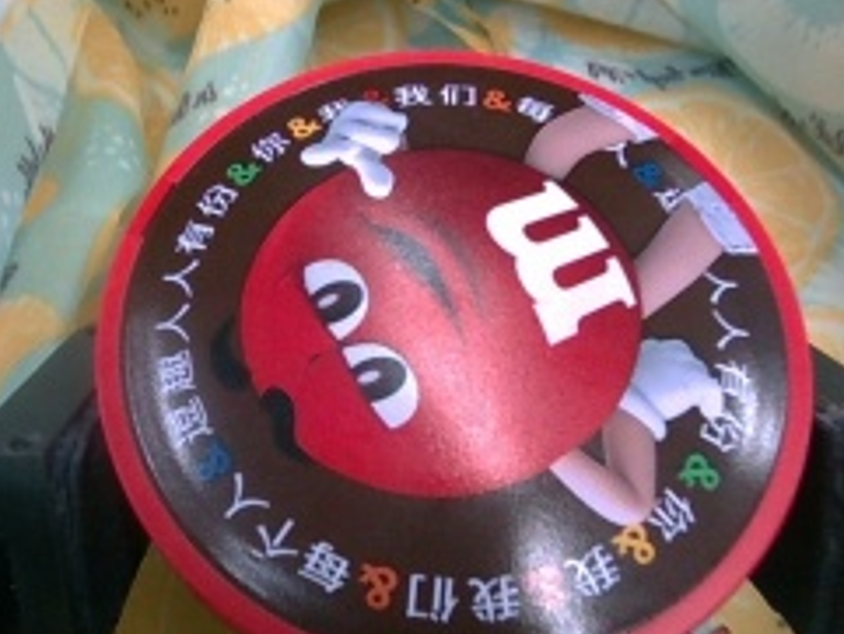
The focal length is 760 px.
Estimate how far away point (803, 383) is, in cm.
7.1
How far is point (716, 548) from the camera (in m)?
0.065
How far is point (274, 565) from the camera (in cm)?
6.3
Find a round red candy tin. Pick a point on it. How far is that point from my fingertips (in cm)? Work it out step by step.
Where the fingertips would meet: pixel (440, 376), depth ≈ 11.2 cm
Round red candy tin: pixel (457, 394), depth ≈ 7.0 cm
Ahead = object depth - fingertip depth = 7.0 - 11.2 = -4.2 cm
Right of the fingertips ≈ -0.2 cm
Down from the fingertips ≈ -0.1 cm
Total distance = √(ahead² + right² + down²) = √((-4.2)² + (-0.2)² + (-0.1)²) = 4.2 cm
